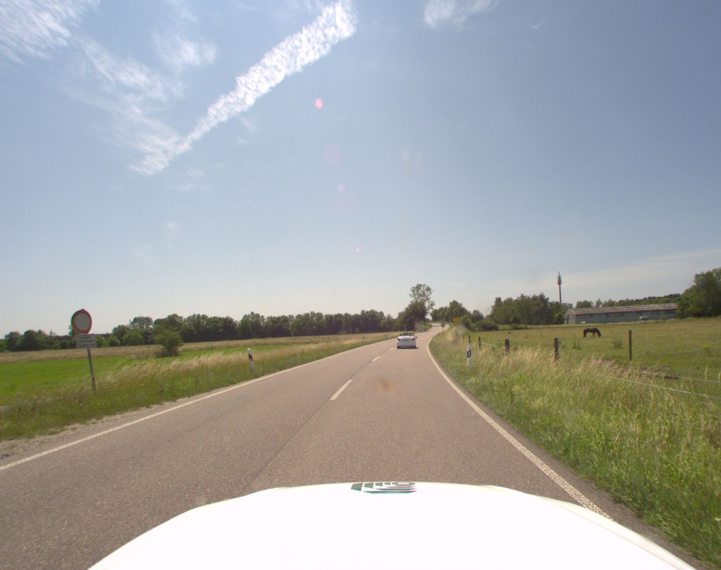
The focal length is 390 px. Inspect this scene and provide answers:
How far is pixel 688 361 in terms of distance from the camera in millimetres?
16573

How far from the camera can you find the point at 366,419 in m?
6.78

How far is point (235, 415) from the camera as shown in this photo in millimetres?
7392

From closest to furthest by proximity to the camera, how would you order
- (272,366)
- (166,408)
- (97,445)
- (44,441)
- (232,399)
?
(97,445) → (44,441) → (166,408) → (232,399) → (272,366)

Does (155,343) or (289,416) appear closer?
(289,416)

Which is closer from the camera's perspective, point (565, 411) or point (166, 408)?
point (565, 411)

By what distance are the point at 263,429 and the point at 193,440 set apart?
1031 millimetres

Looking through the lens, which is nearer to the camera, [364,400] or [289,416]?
[289,416]

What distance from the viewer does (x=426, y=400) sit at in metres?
8.69

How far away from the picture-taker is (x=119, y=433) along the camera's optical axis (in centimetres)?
613

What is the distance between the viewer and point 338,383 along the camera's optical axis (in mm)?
12056

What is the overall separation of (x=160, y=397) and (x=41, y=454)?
15.2 feet

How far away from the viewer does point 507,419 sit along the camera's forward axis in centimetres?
661

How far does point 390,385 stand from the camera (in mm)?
11109

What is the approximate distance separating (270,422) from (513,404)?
175 inches

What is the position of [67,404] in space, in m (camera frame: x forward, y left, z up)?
(8.28, 6.12, -2.48)

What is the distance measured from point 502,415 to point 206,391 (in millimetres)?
8046

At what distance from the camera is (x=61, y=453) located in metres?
5.25

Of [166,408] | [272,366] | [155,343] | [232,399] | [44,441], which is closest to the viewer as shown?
[44,441]

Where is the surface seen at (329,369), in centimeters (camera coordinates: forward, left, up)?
(1650, 130, -357)

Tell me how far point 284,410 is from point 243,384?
4.92m

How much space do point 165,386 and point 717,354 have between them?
79.1ft

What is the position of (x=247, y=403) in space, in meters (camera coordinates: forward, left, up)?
(8.70, 2.52, -2.64)
